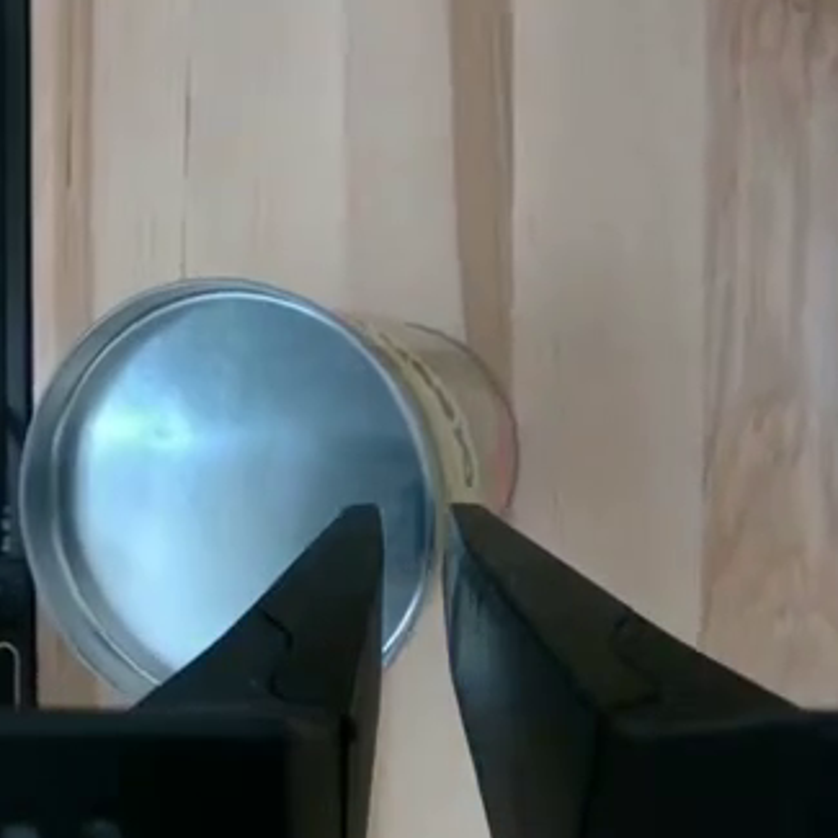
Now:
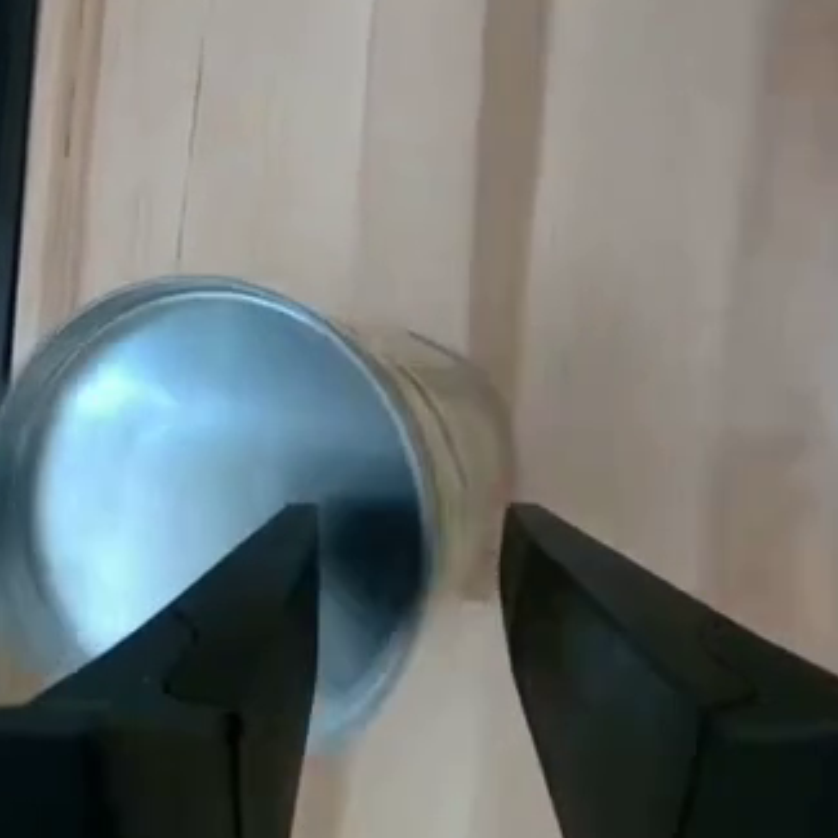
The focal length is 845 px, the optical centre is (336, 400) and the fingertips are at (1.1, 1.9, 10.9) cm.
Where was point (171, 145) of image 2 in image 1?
[166, 167]
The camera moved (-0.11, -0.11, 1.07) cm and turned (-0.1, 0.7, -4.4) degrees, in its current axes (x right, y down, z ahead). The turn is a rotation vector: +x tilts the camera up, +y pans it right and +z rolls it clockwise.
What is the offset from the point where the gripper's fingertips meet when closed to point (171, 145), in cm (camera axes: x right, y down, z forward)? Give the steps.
Same point in image 1: (166, 167)
Lens distortion: small
With the camera's turn undone = (166, 167) rotated by (0.1, -0.7, 4.4) degrees = (174, 152)
Shift in y = 152 - 145 = 7 px, too small to triangulate
Estimated depth ≈ 21.3 cm
Right of the camera = (x - centre x) * depth / focal length = (171 - 336) * 21.3 / 845 = -4.2 cm
Down from the camera = (y - centre y) * depth / focal length = (145 - 400) * 21.3 / 845 = -6.4 cm
Offset = (right, down, depth) - fingertips = (-4.2, -6.4, 21.3) - (1.1, 1.9, 10.9) = (-5.3, -8.3, 10.4) cm
Between the fingers? no
